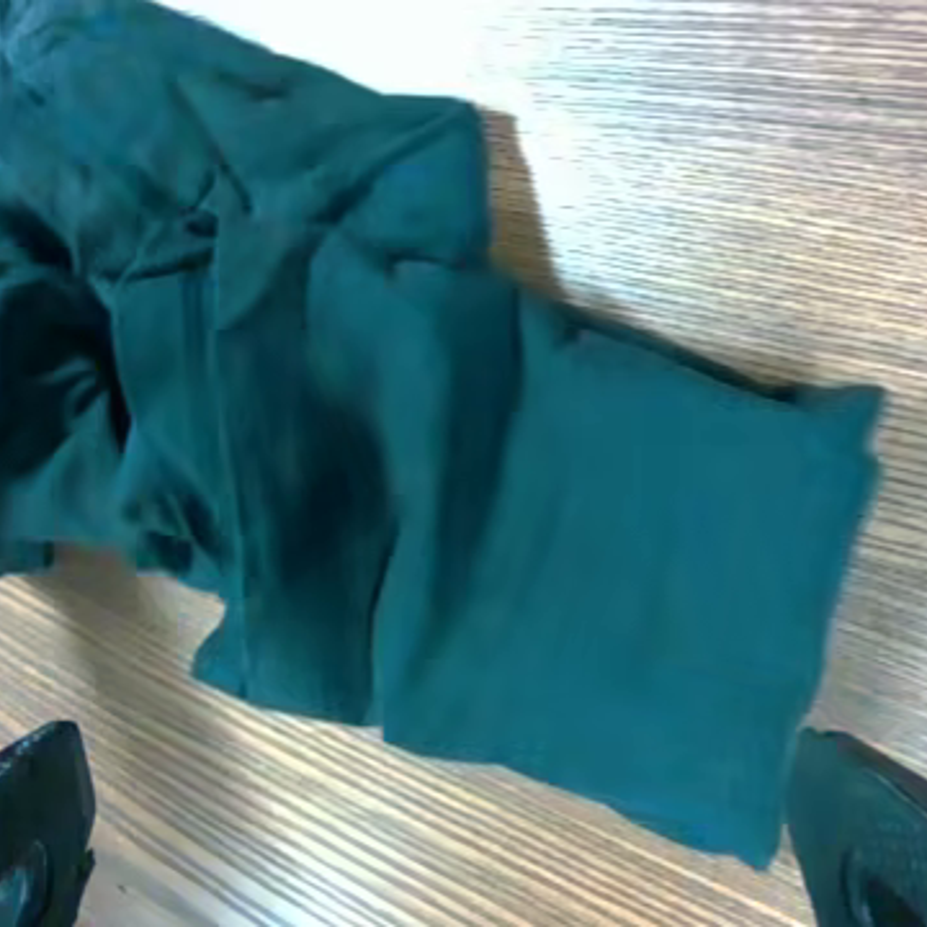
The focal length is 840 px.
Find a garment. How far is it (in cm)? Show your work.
Pixel: (513, 526)
Edges: (280, 709), (473, 108)
Apparent size = √((473 − 280)² + (709 − 108)²) = 631 px
True size ≈ 20.3 cm
Distance = focal length × true size ÷ apparent size = 840 × 20.3 ÷ 631 = 27.0 cm
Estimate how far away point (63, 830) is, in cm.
8.7
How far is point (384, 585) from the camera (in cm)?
27.1
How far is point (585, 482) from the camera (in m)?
0.25
